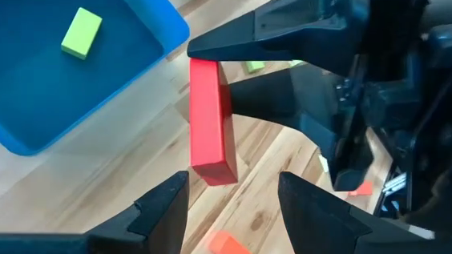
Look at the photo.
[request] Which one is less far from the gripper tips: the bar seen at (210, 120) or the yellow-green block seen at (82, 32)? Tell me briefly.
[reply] Nearer: the bar
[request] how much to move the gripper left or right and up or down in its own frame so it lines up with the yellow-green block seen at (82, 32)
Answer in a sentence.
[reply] Move 17.9 cm left and 7.2 cm up.
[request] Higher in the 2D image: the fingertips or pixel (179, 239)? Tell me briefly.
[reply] The fingertips are higher in the 2D image.
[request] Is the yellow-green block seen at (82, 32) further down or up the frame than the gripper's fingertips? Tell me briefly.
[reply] In the frame, the yellow-green block seen at (82, 32) appears further up.
